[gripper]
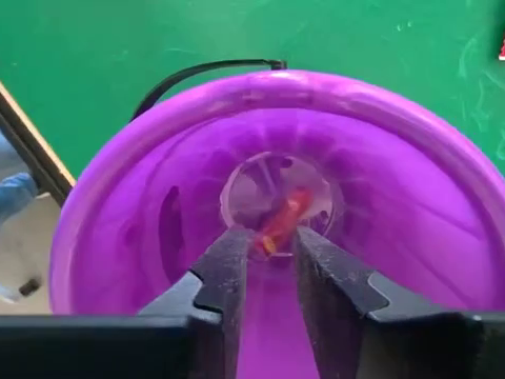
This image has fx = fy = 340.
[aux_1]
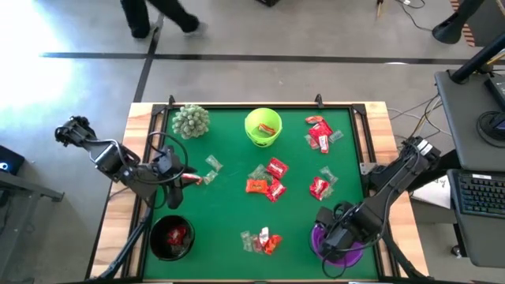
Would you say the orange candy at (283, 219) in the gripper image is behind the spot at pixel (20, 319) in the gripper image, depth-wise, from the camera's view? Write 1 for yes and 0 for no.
1
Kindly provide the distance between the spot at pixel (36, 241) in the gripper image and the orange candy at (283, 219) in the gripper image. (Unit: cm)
I'd say 126 cm.
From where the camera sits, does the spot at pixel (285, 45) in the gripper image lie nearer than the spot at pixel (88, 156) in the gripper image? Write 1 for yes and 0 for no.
1
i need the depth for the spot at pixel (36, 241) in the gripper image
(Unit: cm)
Around 120 cm.
